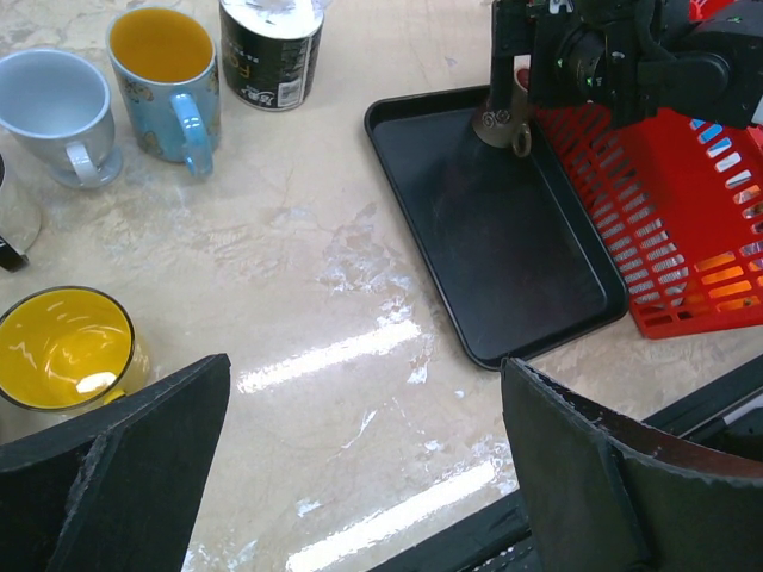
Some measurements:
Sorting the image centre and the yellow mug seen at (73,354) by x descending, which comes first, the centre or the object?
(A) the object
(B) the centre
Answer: B
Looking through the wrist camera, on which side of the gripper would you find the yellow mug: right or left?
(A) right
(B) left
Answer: B
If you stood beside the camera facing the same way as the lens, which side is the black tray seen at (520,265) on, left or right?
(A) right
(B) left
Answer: A
